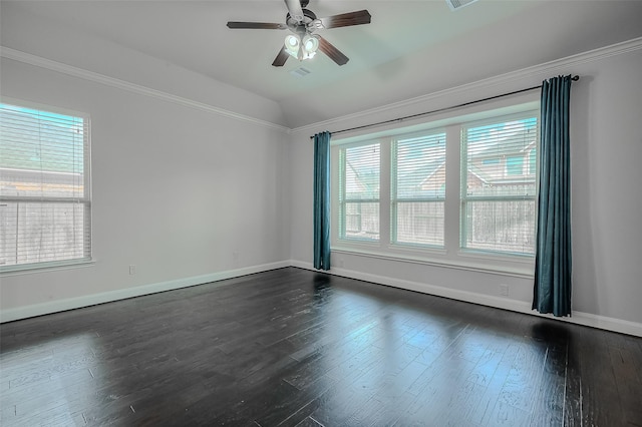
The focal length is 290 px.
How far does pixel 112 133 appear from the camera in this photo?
3705mm

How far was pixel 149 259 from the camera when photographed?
4074 mm

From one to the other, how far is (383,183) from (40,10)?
15.2 ft

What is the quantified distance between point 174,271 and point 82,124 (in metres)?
2.25

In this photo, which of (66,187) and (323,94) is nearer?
(66,187)

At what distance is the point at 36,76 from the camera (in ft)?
10.4

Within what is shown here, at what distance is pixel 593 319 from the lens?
9.78 feet

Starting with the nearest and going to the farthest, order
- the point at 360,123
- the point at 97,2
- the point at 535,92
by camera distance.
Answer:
the point at 97,2
the point at 535,92
the point at 360,123

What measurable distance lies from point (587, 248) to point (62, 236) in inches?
233

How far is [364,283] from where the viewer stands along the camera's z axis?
15.7 ft

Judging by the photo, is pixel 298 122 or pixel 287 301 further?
pixel 298 122

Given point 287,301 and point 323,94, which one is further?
point 323,94

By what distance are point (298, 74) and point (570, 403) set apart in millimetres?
4497

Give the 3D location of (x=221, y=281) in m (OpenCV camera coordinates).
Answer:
(-1.68, 1.14, 4.81)

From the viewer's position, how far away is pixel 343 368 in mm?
2199

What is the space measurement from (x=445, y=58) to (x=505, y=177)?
1.70 metres

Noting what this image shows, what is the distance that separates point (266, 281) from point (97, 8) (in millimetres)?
3976

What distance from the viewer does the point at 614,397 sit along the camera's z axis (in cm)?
189

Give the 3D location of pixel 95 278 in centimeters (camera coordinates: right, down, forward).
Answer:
(-284, 82, 359)

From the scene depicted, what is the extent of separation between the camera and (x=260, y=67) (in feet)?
13.1

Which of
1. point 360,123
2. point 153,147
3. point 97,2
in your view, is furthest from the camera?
point 360,123

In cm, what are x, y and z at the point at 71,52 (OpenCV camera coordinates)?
(-283, -183, 324)

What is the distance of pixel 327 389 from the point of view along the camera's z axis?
194 centimetres
